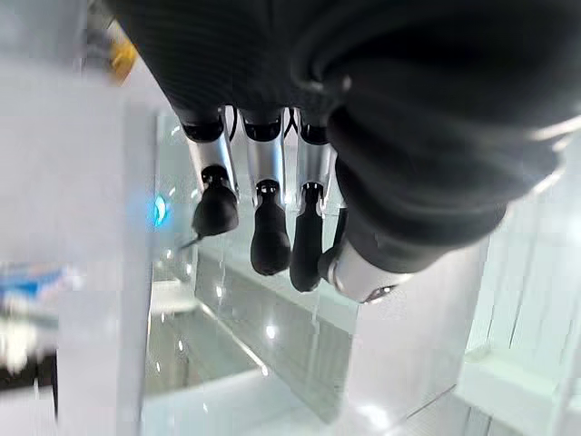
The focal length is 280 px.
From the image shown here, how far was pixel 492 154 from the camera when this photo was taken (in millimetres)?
50

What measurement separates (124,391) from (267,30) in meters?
0.620

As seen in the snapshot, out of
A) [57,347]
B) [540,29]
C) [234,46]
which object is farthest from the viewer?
[57,347]

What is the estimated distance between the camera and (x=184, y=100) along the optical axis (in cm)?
8.7

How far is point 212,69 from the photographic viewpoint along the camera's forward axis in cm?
6.9

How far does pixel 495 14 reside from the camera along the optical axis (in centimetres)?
3.7

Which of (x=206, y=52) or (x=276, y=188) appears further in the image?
(x=276, y=188)

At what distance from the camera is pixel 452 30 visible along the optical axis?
40 millimetres

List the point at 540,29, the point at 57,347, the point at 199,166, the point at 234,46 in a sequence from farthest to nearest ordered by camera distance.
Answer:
1. the point at 57,347
2. the point at 199,166
3. the point at 234,46
4. the point at 540,29

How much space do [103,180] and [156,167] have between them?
3.20 inches

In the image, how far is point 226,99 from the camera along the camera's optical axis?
0.077 meters

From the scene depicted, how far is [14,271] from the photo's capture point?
1.237 ft

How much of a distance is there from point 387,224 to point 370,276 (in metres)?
0.028

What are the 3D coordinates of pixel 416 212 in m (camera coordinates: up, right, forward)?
(0.005, 0.027, 0.063)

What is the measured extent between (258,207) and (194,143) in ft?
0.139

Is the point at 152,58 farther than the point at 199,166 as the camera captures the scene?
No

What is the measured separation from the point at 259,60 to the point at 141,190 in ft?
1.577

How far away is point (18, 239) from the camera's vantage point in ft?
1.234

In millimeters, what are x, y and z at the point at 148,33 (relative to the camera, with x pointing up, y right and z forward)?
(45, -33, 62)

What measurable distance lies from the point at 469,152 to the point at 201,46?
0.060 meters

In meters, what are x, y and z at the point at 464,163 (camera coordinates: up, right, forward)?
(0.013, 0.031, 0.052)

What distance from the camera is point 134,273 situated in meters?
0.483

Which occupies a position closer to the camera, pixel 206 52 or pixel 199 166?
pixel 206 52
